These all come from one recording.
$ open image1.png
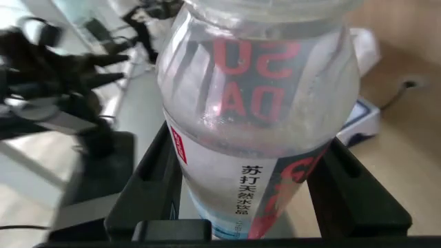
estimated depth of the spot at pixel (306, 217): 41.1 cm
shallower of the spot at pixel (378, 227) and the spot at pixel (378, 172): the spot at pixel (378, 227)
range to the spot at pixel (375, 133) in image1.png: 46.8 cm
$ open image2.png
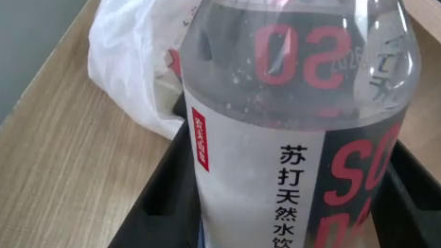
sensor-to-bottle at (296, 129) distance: 6.2 cm
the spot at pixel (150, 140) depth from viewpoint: 33.6 cm
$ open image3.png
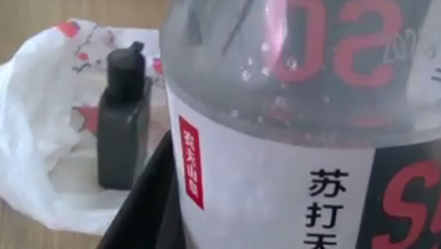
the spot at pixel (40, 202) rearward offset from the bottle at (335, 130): 28.4 cm
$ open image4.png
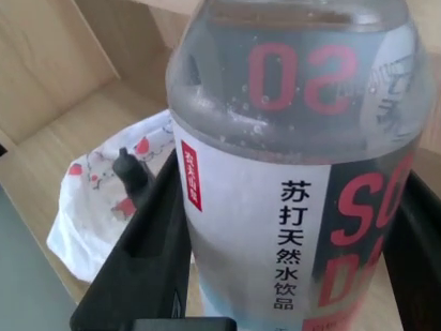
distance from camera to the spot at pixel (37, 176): 69.1 cm
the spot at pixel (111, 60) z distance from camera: 81.8 cm
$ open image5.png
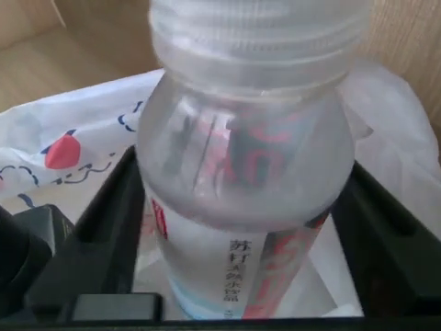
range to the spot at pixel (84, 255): 7.3 cm
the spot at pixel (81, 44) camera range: 42.9 cm
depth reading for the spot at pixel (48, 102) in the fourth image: 80.8 cm
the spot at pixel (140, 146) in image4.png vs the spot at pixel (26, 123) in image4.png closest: the spot at pixel (140, 146) in image4.png
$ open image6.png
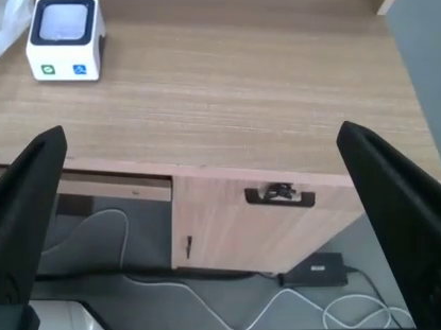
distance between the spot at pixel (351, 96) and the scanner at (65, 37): 41.9 cm
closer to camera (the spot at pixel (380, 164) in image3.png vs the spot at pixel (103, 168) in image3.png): the spot at pixel (380, 164) in image3.png
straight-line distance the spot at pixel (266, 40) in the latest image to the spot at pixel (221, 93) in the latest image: 14.2 cm
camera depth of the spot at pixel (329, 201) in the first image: 8.4 cm
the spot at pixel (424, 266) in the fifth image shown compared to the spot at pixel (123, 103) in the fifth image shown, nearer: the spot at pixel (424, 266) in the fifth image shown
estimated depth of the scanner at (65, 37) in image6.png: 44.8 cm
